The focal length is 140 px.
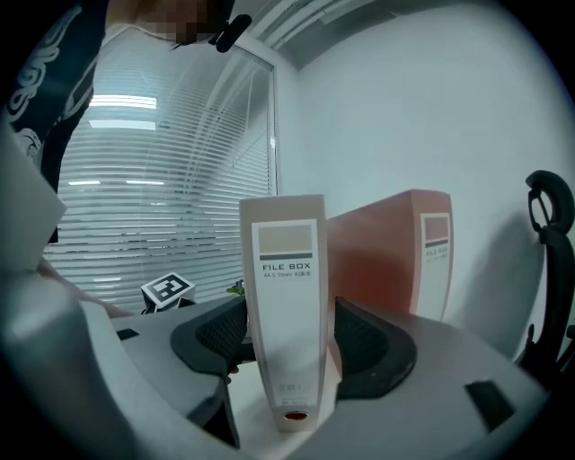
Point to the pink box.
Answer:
(395, 261)

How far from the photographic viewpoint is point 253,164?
0.62m

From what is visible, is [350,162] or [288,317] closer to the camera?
[288,317]

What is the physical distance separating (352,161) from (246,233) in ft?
2.56

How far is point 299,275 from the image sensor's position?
0.08 m

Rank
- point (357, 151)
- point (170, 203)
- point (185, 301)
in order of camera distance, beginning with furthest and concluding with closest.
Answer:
point (357, 151), point (170, 203), point (185, 301)

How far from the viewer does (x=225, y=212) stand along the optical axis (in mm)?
513

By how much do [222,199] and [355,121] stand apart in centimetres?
82.0

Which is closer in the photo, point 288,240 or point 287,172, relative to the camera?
point 288,240

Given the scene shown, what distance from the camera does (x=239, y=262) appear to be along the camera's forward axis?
1.754 feet

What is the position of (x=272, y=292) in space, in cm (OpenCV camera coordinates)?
(-0.9, 3.7, 7.6)

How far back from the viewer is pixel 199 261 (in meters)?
0.42

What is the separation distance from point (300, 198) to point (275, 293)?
0.06 metres

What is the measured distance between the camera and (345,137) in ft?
2.18

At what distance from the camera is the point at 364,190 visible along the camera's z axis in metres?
0.62

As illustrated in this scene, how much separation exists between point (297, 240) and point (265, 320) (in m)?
0.06

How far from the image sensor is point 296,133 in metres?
0.79

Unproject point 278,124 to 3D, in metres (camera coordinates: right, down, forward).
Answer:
(-0.059, -0.617, 0.677)
